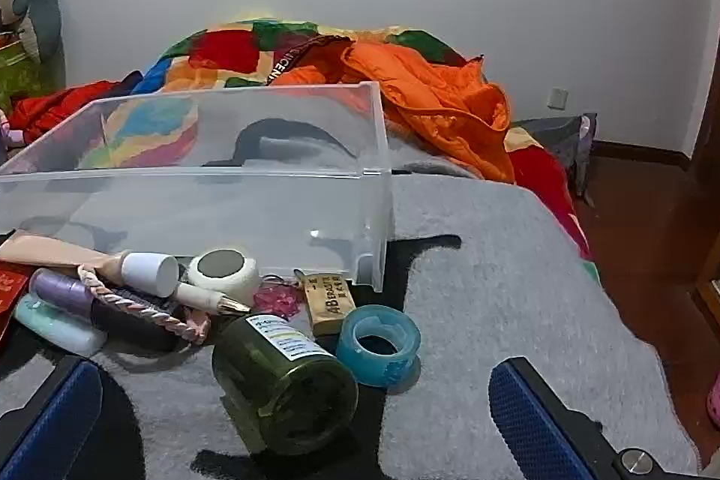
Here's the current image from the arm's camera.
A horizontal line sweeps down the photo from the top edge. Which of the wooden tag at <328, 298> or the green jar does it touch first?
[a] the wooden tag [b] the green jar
a
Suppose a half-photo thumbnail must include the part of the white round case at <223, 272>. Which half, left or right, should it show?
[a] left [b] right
a
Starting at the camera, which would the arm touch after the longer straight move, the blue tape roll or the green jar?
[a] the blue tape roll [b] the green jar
a
